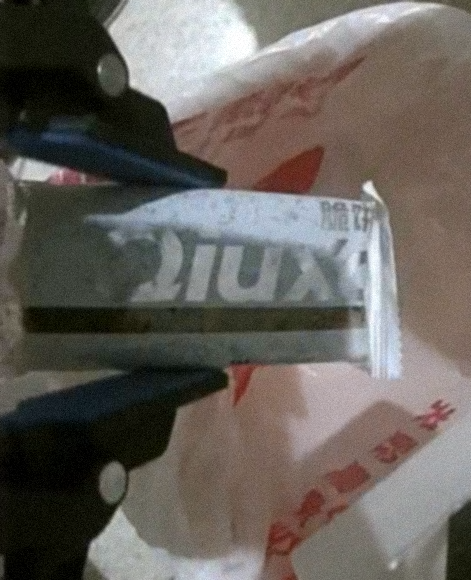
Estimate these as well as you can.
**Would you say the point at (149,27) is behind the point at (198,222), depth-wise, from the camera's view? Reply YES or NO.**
YES

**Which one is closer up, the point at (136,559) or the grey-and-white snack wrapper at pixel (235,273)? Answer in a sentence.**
The grey-and-white snack wrapper at pixel (235,273) is closer.

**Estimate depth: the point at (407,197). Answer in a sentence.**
I'd estimate 0.330 m.

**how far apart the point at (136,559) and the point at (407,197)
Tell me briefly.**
approx 0.419 m

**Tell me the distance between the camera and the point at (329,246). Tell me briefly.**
Roughly 0.125 m.

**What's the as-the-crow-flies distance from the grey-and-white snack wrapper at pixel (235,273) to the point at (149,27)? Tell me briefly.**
Somewhere around 0.357 m.

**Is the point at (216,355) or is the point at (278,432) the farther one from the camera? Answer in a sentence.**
The point at (278,432) is the farther one.

